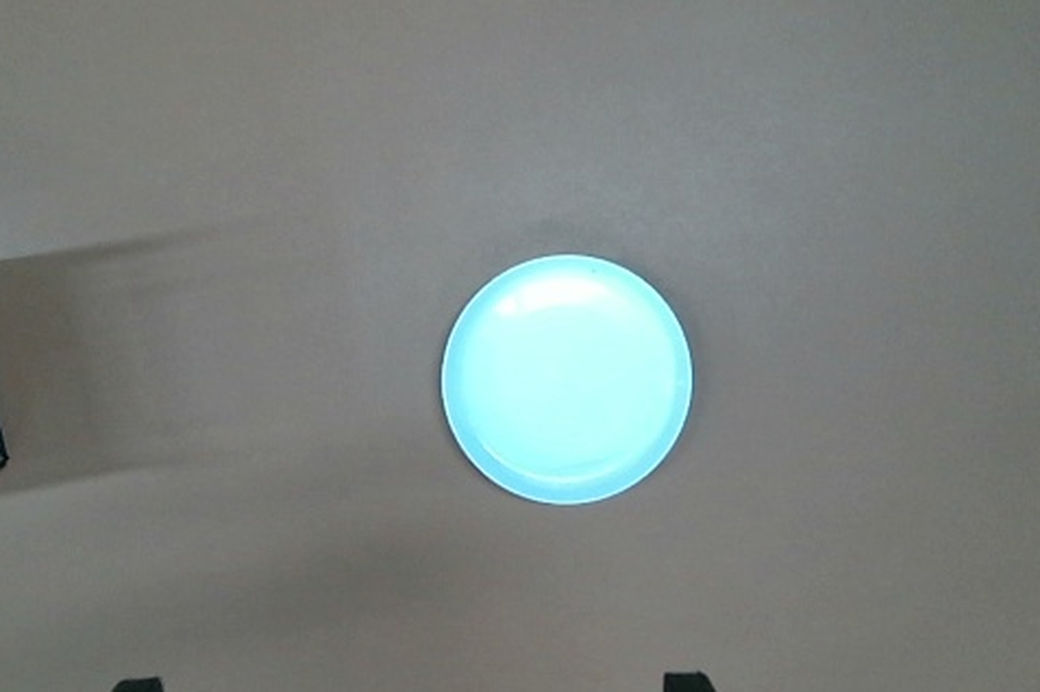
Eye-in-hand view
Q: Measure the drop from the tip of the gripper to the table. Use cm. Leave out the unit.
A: 47.4
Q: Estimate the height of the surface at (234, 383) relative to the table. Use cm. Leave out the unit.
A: 0.0
